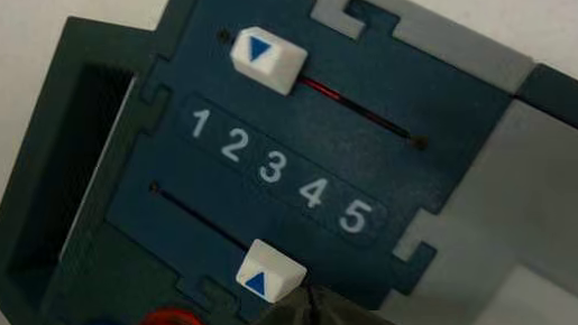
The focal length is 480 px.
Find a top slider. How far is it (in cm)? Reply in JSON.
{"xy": [269, 59], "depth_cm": 13.0}
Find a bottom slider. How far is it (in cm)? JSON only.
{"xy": [272, 269], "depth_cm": 14.3}
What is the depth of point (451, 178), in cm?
13.2
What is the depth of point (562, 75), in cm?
12.0
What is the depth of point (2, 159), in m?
0.304
